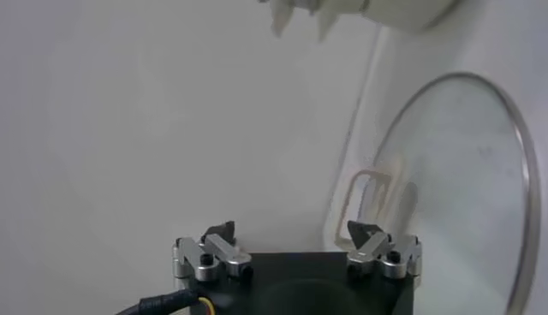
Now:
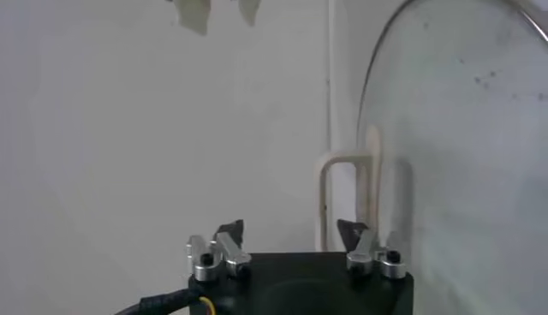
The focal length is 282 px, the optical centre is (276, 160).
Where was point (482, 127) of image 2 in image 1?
[475, 180]
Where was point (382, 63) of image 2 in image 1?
[417, 110]
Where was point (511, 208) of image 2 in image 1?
[477, 234]
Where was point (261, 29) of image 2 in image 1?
[316, 39]
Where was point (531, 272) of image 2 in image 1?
[476, 273]
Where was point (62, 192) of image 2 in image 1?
[97, 127]
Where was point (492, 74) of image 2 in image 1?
[491, 150]
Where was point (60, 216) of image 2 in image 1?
[89, 148]
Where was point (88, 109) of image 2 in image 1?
[143, 62]
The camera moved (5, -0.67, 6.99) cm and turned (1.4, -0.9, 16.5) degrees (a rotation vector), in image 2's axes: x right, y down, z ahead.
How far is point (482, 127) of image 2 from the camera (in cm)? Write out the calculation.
Match in image 1: (475, 180)
Lens distortion: small
Without the rotation = (475, 180) rotated by (-1.4, 0.9, -16.5) degrees = (480, 128)
Parallax in x = 480 − 482 = -2 px, too small to triangulate
Estimated depth ≈ 13.6 cm
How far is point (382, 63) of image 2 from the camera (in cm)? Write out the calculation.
Match in image 1: (417, 110)
Lens distortion: small
Without the rotation = (417, 110) rotated by (-1.4, 0.9, -16.5) degrees = (403, 78)
Parallax in x = 403 − 382 = 21 px
Pixels from centre = 403 − 276 = 127 px
Depth = (focal length × move right − pixels from centre × move ahead) / parallax = (282 × 5 − 127 × 6.99) / 21 = (1410 − 887.73) / 21 = 522.27 / 21 = 24.9 cm
